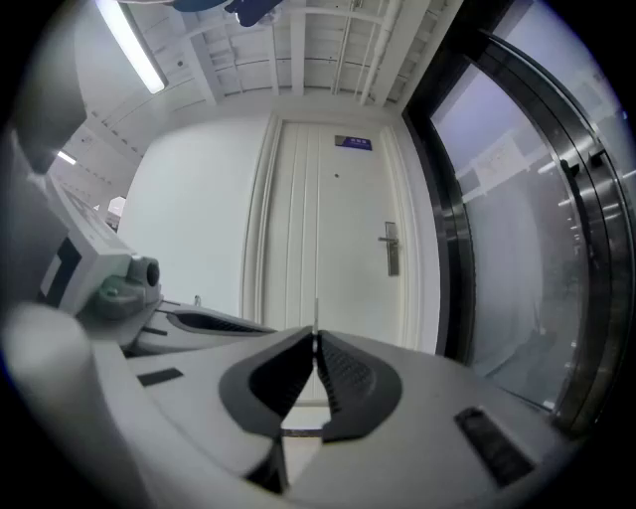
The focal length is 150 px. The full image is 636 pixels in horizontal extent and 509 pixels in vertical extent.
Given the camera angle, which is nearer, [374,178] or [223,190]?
[223,190]

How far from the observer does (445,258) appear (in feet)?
2.539

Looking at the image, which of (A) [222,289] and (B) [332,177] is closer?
(A) [222,289]

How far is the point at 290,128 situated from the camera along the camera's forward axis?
94.0 centimetres

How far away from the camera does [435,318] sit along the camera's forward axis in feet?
2.505

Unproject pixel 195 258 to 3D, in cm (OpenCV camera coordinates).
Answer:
(-70.0, 3.9, 72.0)

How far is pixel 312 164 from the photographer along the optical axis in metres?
0.894

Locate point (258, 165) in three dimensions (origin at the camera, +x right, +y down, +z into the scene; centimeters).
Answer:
(-36.5, -53.8, 82.1)

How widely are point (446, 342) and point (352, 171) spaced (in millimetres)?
1249

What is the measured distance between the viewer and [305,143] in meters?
0.921

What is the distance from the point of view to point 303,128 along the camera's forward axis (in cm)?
94.6

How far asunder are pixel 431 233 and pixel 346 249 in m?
0.601

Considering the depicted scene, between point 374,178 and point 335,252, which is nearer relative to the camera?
point 335,252

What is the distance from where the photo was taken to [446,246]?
769mm

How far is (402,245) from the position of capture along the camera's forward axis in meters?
0.828

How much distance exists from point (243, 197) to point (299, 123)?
29.77 inches

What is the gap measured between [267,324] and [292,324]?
0.431 ft

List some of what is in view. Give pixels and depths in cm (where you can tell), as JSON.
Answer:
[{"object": "sign", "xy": [354, 143], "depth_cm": 94.8}, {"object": "key", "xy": [316, 313]}]
